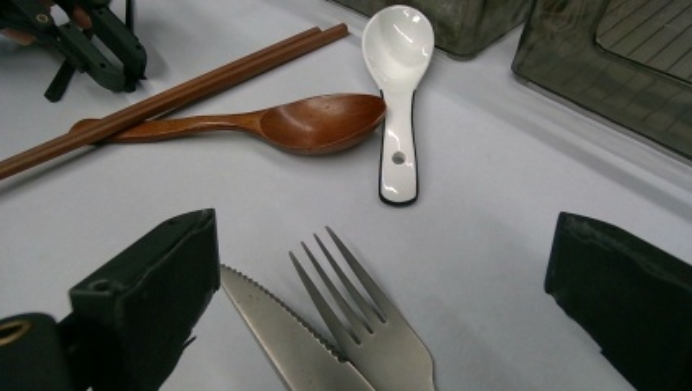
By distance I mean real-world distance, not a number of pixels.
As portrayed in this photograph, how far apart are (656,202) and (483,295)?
0.278 ft

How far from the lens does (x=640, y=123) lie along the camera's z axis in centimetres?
16.2

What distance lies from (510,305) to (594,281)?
0.195 feet

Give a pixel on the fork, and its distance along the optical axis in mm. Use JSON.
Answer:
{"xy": [359, 318], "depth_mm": 128}

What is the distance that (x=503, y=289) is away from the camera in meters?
0.13

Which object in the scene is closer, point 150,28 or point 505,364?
point 505,364

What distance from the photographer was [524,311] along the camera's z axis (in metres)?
0.12

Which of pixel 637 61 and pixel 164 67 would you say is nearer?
pixel 637 61

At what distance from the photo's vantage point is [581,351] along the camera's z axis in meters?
0.11

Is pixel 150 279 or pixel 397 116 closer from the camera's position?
pixel 150 279

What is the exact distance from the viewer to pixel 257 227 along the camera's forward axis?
0.518ft

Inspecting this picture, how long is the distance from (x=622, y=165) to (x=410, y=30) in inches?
5.18

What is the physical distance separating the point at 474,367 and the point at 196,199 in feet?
0.45

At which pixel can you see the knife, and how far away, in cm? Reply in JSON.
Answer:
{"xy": [286, 334], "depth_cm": 12.5}

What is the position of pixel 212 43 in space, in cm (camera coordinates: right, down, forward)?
(-9.8, -11.3, 26.2)

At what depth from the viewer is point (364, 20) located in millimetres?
254

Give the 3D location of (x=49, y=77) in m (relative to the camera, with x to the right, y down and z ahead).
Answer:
(-0.217, -0.087, 0.259)

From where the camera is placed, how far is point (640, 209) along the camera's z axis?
142 millimetres

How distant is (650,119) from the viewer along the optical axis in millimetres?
158
